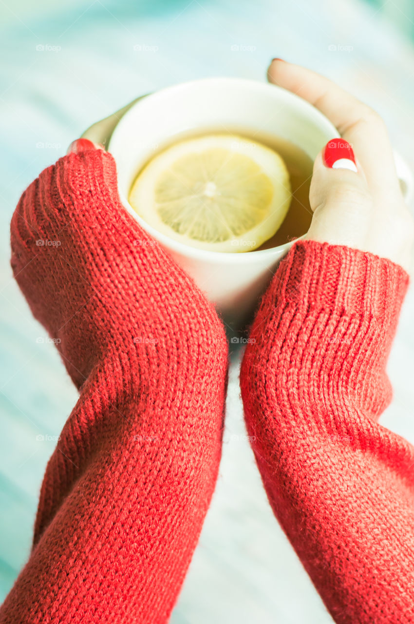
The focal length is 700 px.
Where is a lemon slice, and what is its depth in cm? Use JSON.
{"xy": [214, 193], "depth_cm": 29.1}
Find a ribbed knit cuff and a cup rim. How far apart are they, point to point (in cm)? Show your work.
Ribbed knit cuff: at (341, 280), depth ≈ 26.4 cm
Cup rim: at (216, 82), depth ≈ 28.4 cm
Difference in the image plane ≈ 9.5 cm
Depth difference = 28.4 − 26.4 = 2.0 cm
Total distance = √(difference in the image plane² + depth difference²) = √(9.5² + 2.0²) = 9.7 cm
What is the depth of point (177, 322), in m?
0.27
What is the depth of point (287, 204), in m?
0.30
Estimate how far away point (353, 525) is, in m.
0.26
